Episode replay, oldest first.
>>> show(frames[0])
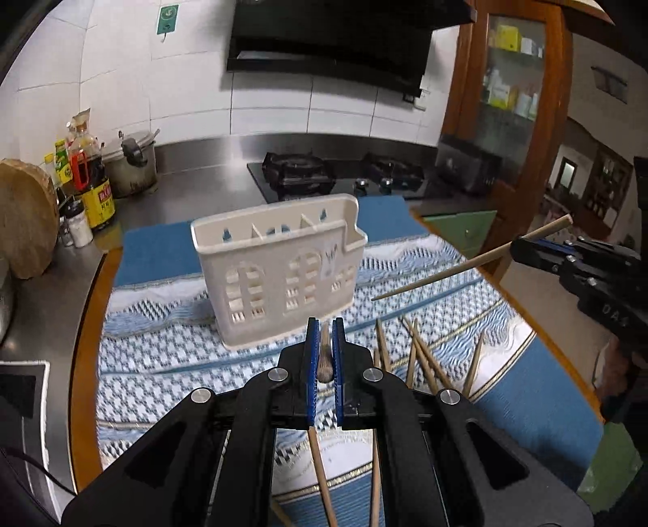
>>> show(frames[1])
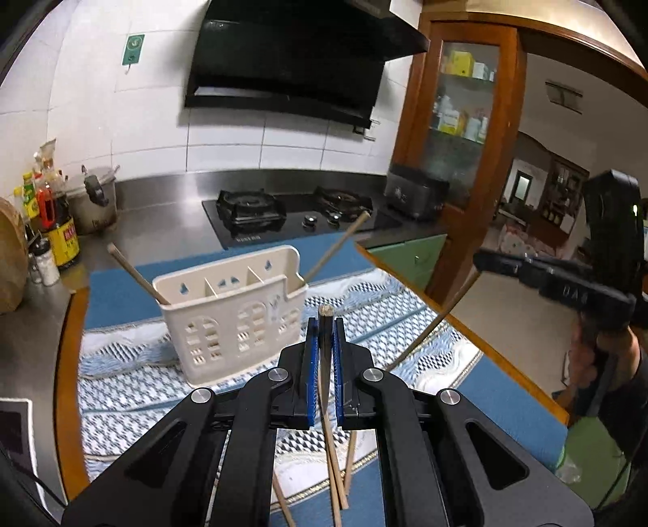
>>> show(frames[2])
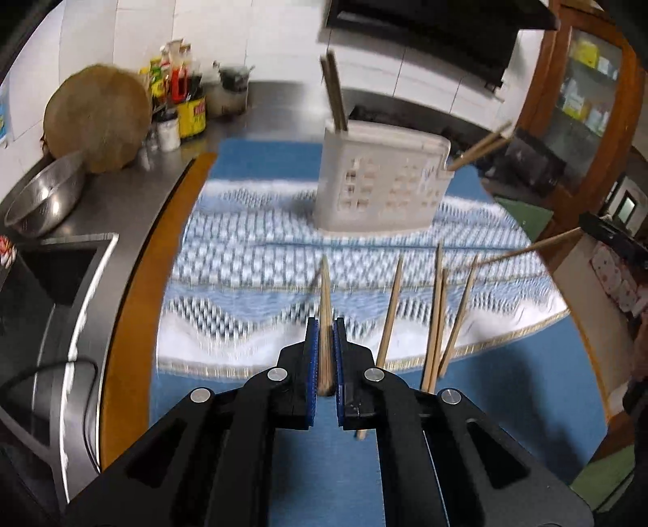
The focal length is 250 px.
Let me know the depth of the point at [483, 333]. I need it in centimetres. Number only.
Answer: 27.2
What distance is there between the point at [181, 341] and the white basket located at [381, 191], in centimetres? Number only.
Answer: 28.7
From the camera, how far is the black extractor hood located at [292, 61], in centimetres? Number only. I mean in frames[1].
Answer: 75.8
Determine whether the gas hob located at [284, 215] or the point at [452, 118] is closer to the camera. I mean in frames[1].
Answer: gas hob located at [284, 215]
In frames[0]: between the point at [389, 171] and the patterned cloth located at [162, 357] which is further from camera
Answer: point at [389, 171]
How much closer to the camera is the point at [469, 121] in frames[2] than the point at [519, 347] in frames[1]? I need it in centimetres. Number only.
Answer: 55.4
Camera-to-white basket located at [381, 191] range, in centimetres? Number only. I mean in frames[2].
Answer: 30.0
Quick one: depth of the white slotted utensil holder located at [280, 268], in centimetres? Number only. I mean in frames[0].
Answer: 23.5
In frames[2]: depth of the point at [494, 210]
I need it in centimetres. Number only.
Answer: 49.7
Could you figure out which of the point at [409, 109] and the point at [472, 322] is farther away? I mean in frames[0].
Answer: point at [409, 109]
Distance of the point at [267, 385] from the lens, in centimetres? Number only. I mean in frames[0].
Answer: 6.8
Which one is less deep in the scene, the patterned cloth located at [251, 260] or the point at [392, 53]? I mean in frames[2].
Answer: patterned cloth located at [251, 260]
